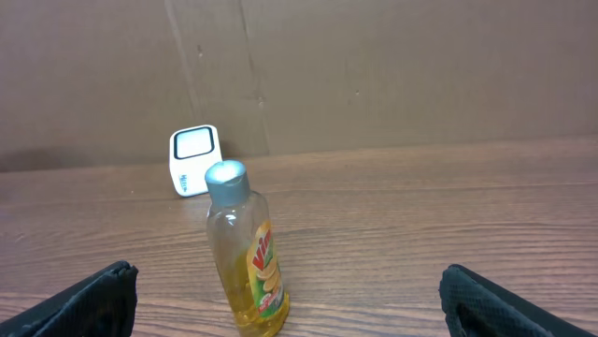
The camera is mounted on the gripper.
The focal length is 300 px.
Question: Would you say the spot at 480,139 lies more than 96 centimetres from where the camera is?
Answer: No.

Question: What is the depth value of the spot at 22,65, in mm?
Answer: 671 millimetres.

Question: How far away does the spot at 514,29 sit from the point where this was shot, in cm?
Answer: 48.6 centimetres.

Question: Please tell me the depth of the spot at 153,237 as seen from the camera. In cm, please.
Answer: 44.0 centimetres.

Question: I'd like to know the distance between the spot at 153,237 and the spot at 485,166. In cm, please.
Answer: 52.8 centimetres.

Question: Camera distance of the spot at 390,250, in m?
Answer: 0.350 metres.

